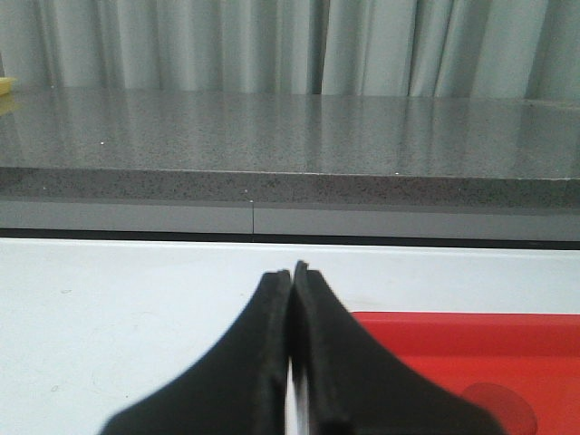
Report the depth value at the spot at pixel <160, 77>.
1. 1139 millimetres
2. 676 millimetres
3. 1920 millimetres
1. 1139 millimetres

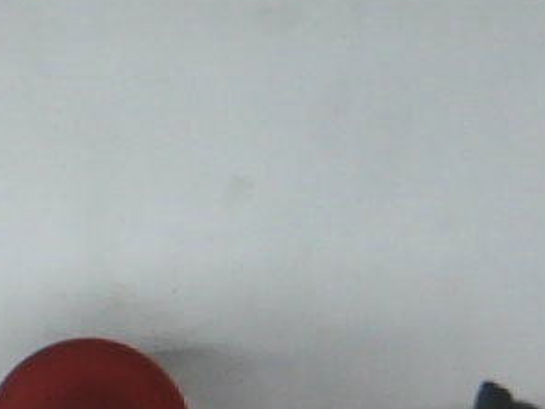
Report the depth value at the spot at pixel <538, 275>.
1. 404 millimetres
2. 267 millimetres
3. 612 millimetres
2. 267 millimetres

